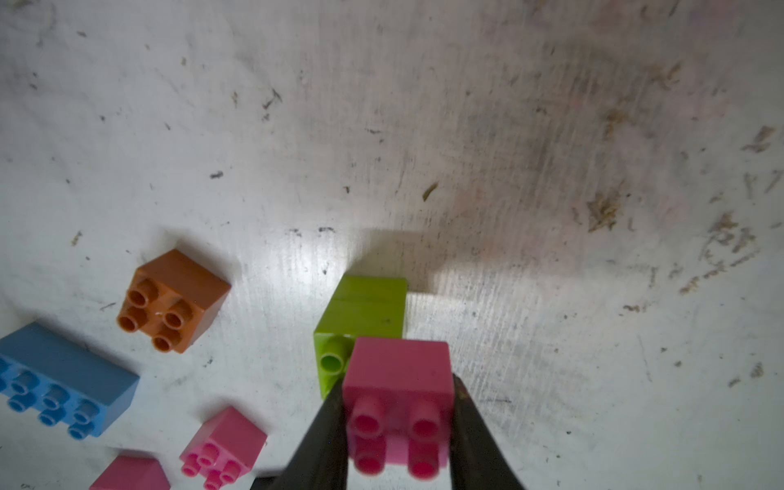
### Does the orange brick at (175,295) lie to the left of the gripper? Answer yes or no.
Yes.

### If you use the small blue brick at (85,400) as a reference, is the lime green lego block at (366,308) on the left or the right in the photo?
Right.

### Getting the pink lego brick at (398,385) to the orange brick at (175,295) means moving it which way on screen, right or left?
Left.

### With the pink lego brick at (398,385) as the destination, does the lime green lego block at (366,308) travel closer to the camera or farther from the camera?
Closer.

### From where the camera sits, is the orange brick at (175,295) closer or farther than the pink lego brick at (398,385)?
Farther.

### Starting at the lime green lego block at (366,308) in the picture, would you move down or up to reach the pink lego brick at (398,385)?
Down.

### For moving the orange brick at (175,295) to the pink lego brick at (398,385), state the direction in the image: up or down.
Down.

